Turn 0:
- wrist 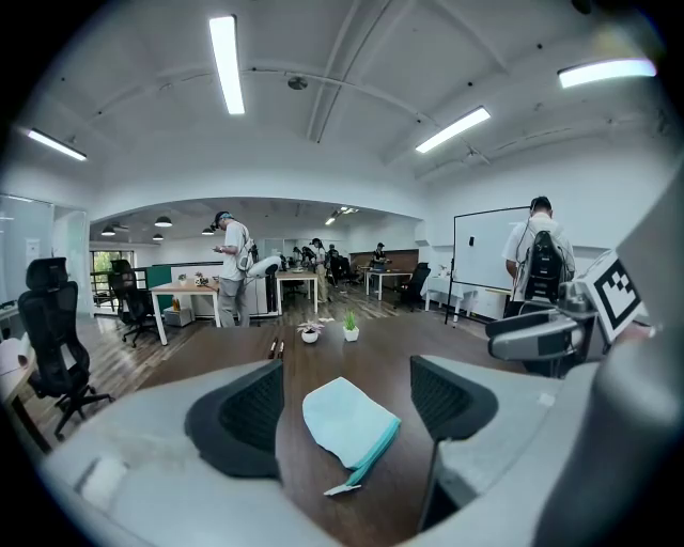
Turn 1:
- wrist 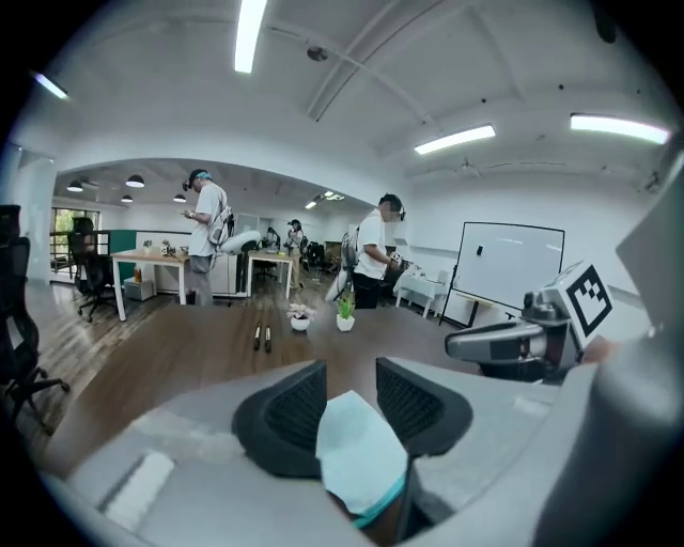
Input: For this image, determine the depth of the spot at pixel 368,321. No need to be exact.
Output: Approx. 2 ft.
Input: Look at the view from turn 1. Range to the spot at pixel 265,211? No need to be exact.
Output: Approx. 15 ft.
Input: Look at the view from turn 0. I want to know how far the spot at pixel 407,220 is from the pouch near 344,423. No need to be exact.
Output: Approx. 15 ft.
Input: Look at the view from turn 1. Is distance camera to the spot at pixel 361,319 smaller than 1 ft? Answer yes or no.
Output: No.
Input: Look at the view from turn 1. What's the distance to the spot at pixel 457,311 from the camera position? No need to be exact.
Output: Approx. 9 ft.
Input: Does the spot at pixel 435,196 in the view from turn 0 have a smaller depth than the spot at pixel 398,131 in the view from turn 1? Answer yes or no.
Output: No.
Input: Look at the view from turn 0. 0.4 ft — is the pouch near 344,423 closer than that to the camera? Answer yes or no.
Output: No.
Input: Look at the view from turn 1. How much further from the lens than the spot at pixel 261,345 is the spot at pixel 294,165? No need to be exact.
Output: Approx. 6 ft.
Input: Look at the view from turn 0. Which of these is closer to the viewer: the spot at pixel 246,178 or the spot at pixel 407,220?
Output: The spot at pixel 246,178.
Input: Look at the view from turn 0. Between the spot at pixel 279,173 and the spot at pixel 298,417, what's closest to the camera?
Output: The spot at pixel 298,417.
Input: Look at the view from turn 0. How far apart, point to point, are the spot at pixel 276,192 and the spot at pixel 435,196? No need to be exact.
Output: Approx. 11 ft.
